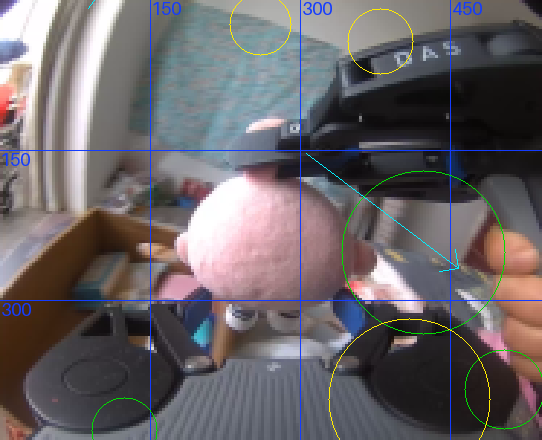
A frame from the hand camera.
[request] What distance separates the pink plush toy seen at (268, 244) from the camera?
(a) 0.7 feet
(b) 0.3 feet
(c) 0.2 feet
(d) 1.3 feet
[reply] b
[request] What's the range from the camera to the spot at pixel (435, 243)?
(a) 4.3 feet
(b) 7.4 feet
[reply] b
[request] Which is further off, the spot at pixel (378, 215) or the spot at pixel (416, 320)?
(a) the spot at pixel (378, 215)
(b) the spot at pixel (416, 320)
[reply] a
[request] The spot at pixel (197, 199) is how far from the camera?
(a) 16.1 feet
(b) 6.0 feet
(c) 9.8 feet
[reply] b
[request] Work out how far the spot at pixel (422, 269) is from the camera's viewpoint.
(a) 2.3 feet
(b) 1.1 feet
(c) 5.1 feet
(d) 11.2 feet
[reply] a
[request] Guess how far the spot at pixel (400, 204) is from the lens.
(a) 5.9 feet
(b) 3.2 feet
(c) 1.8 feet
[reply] a
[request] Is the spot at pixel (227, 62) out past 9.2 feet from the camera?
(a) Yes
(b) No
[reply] b
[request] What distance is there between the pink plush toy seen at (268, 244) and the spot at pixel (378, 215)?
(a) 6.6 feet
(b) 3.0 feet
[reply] a
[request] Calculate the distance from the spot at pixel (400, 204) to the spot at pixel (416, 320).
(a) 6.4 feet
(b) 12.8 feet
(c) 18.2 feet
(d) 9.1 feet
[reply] a
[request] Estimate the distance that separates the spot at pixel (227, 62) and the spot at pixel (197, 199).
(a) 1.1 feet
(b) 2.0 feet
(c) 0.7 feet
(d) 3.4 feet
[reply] d
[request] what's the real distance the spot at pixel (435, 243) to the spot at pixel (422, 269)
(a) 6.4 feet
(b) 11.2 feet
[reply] a
